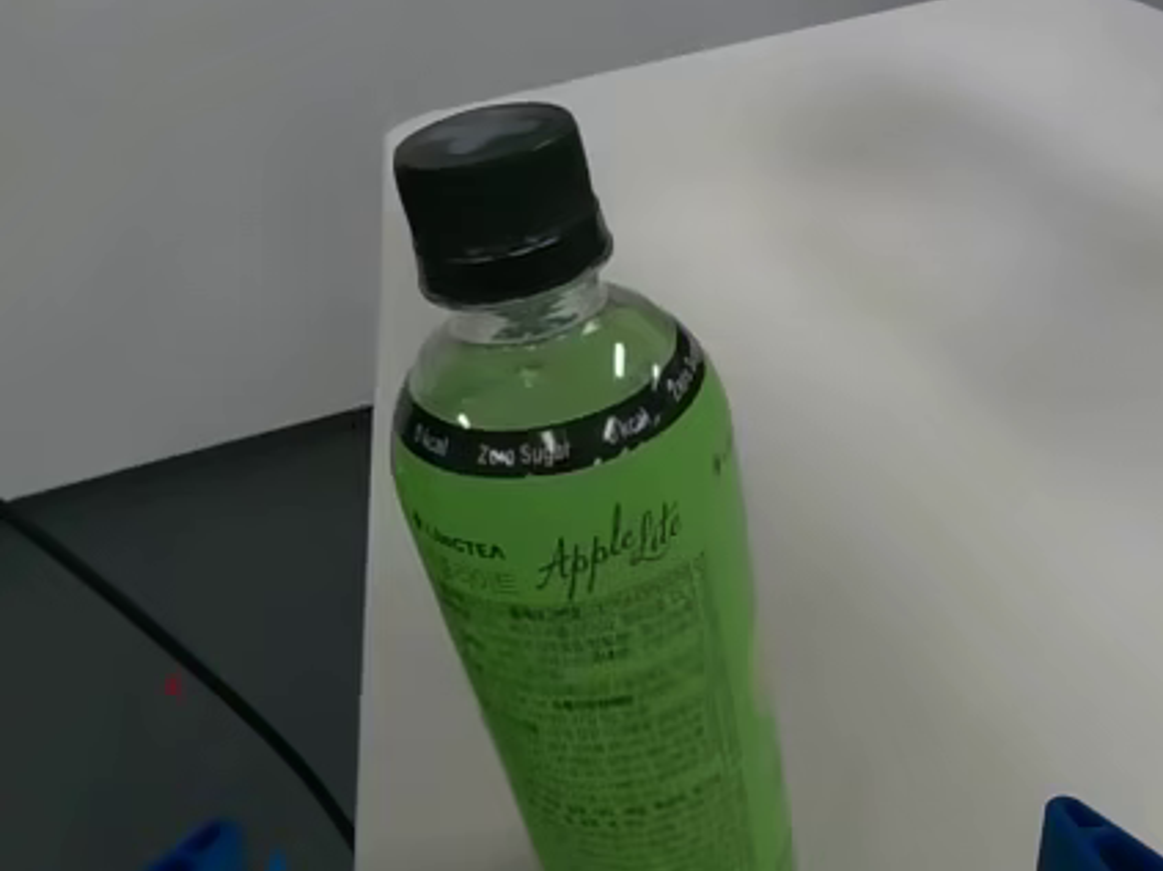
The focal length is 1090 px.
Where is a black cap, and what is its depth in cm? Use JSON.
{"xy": [488, 204], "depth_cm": 15.8}
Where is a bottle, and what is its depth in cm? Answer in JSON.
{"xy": [576, 498], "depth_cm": 17.3}
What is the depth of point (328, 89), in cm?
162.0
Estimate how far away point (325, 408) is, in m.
1.929
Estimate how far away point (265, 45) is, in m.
1.566
